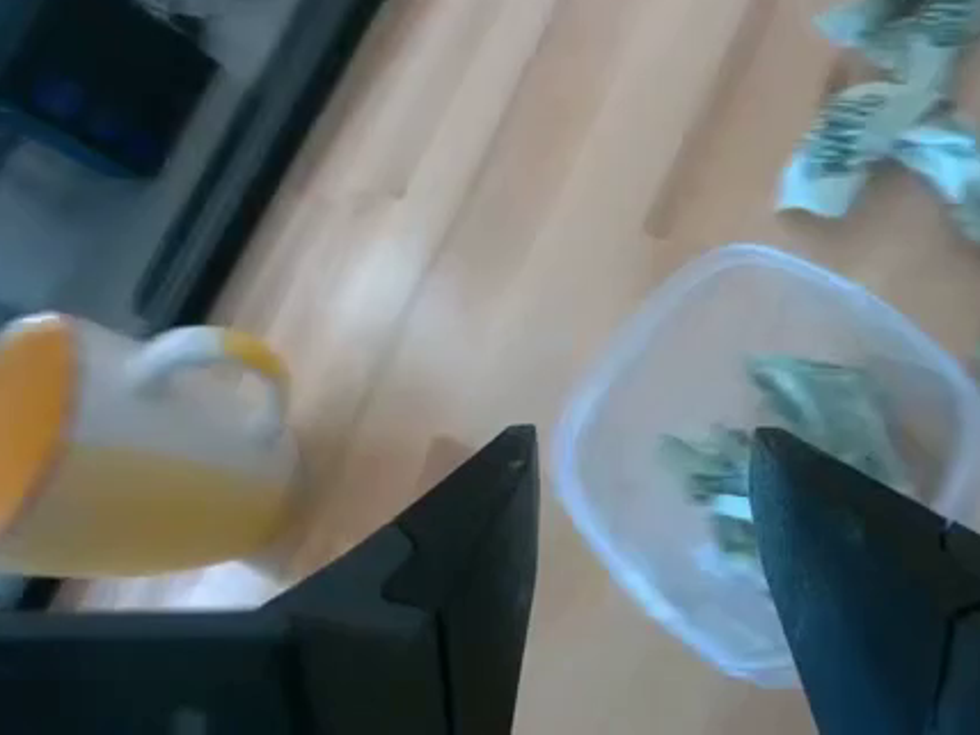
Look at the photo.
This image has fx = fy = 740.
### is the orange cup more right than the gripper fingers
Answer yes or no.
No.

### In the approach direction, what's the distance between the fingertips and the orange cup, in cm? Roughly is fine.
10

